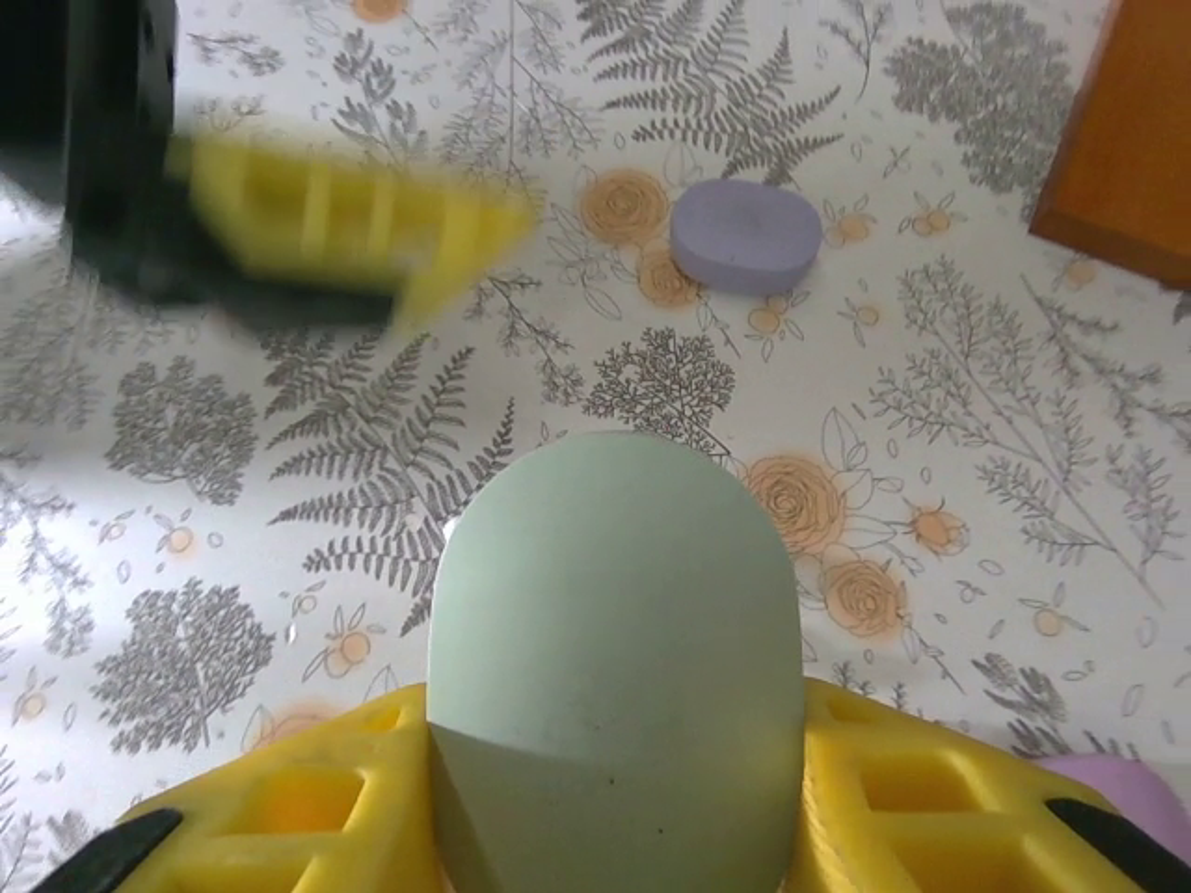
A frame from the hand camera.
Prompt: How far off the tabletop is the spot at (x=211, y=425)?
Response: It's 0 cm up.

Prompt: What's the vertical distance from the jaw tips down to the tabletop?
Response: The drop is 17 cm.

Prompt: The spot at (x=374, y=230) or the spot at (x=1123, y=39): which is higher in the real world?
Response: The spot at (x=374, y=230) is higher.

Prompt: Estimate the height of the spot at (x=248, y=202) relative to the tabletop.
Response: It's 17 cm up.

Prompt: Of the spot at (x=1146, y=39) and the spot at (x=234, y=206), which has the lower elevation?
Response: It's the spot at (x=1146, y=39).

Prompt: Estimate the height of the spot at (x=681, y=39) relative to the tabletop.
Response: Its height is 0 cm.

